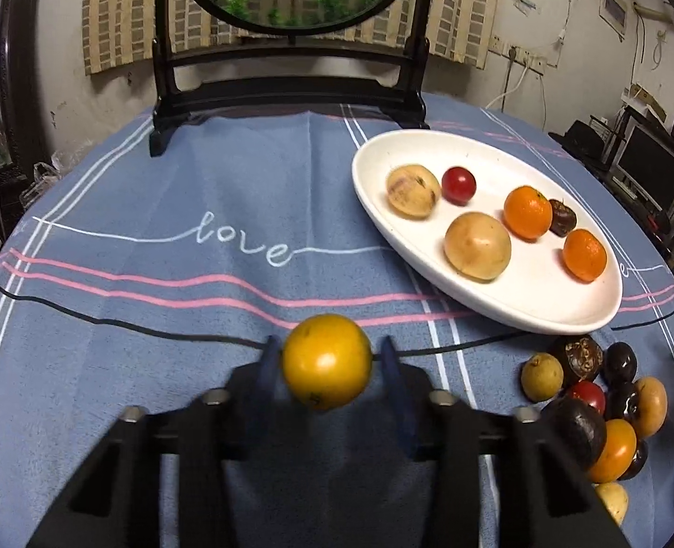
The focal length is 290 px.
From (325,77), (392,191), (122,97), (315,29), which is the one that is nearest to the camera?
(392,191)

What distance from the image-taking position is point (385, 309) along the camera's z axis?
156 mm

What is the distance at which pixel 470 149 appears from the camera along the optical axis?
284 mm

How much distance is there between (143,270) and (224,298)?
6.5cm

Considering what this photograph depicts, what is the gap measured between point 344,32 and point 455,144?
780 mm

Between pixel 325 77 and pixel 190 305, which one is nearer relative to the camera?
pixel 190 305

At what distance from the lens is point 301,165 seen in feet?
0.805

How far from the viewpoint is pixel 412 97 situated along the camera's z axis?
1.105ft

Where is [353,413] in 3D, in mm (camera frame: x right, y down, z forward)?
(8, 62, 117)

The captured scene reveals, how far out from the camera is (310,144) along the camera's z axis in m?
0.280

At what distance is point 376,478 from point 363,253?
0.131 m

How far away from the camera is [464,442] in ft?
0.196

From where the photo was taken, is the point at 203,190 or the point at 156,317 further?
the point at 203,190

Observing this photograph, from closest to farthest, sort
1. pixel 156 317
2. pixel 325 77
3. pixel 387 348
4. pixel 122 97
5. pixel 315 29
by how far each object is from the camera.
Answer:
pixel 387 348, pixel 156 317, pixel 315 29, pixel 325 77, pixel 122 97

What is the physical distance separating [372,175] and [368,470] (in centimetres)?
20.1

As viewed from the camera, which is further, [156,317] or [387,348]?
[156,317]

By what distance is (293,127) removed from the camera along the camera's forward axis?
0.314 meters

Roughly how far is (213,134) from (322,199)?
19.1 cm

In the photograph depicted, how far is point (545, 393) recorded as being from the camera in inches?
4.45

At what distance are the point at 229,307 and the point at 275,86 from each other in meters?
0.318

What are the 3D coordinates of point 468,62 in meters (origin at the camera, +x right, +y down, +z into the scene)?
(0.454, -0.708, 0.706)

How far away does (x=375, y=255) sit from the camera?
0.600ft

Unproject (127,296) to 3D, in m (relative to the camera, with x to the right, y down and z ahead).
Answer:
(-0.122, 0.014, 0.135)
